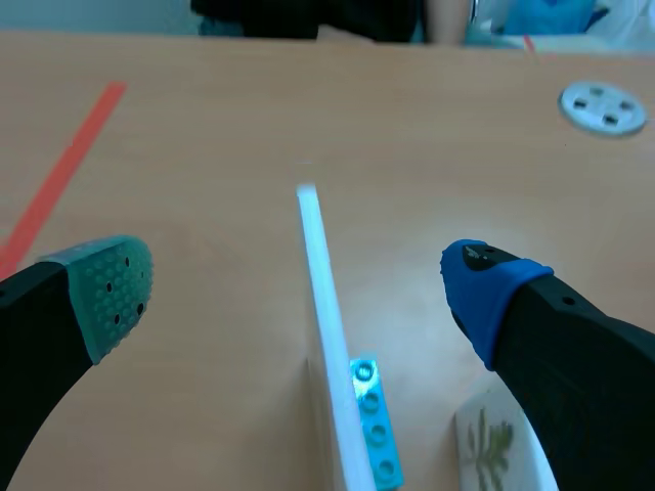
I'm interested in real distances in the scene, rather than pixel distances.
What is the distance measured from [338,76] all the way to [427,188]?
0.18 m

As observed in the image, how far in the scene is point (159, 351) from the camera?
256 mm

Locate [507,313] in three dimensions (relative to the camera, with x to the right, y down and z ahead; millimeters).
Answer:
(39, 16, 91)

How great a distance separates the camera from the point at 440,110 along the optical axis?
41.2 cm

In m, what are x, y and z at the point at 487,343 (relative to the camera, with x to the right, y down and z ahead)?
(0.037, 0.024, 0.097)

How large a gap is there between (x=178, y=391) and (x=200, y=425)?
2.5cm

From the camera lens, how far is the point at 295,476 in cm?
21.9

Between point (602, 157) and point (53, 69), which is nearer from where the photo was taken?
point (602, 157)

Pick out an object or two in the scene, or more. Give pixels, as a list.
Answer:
- brick (374, 419)

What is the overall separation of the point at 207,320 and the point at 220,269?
4.1 centimetres

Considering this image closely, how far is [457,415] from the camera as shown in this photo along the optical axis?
0.760 ft

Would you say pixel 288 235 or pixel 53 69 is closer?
pixel 288 235

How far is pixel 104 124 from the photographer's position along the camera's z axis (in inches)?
14.96

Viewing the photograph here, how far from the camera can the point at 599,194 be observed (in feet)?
1.15

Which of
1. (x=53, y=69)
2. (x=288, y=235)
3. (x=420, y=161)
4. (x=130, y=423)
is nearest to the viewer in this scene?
(x=130, y=423)

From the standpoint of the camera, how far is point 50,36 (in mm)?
468

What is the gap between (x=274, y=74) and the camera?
0.44 m
